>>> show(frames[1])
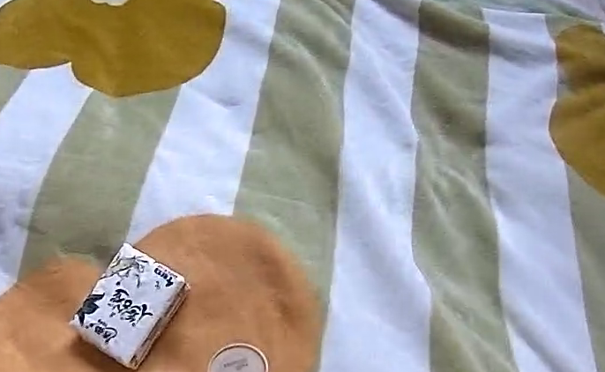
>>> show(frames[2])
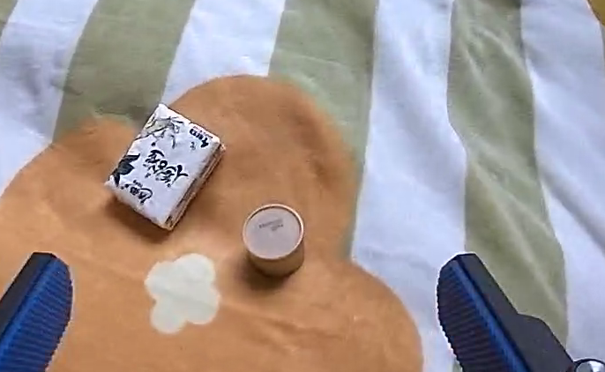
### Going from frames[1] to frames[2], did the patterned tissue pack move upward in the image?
yes

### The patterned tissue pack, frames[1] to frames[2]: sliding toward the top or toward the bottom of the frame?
toward the top

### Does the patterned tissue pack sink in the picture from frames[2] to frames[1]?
yes

